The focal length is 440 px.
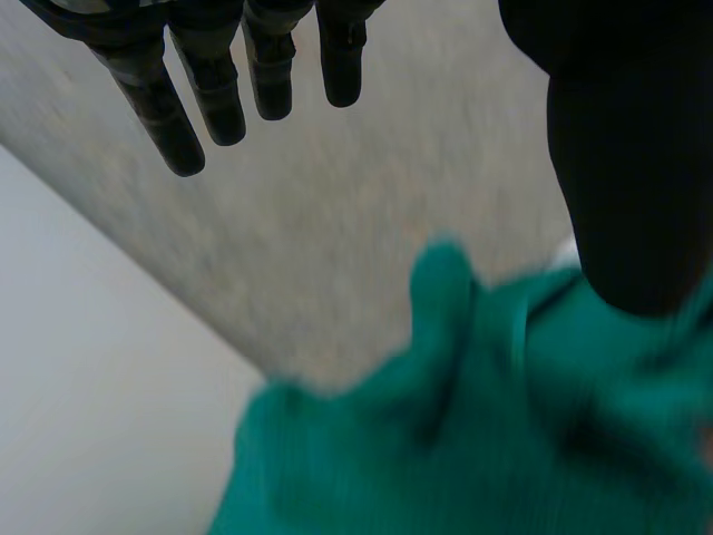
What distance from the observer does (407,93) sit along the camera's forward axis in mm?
523

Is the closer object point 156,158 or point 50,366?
point 50,366

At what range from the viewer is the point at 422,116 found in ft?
1.73

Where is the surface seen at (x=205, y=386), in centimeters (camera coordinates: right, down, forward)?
(-15.7, 11.9, 45.1)

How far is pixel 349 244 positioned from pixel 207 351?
0.679ft

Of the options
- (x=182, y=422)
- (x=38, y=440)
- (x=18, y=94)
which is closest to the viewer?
(x=38, y=440)

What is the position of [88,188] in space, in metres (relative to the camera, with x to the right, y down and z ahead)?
(-0.315, -0.096, 0.507)

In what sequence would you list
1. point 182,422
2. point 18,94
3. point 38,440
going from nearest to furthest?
1. point 38,440
2. point 182,422
3. point 18,94

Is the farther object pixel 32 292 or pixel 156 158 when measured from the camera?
pixel 156 158

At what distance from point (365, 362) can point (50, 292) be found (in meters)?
0.35

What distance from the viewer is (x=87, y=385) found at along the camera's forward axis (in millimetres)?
364

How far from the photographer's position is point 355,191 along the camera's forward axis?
1.742ft

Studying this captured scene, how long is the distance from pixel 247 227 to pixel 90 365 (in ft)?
0.73

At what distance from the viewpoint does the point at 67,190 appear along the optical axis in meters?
0.51

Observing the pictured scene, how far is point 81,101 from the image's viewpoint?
497 millimetres

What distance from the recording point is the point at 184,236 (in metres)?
0.52

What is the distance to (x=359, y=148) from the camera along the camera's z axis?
52.6 centimetres

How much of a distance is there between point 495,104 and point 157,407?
1.634 feet

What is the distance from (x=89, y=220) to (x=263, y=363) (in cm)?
26.7

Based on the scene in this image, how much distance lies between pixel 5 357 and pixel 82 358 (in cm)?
5.4

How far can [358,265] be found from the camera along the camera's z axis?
0.54 meters

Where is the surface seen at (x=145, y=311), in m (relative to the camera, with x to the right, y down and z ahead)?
(-0.229, 0.043, 0.470)

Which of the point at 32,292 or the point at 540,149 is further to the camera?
the point at 540,149
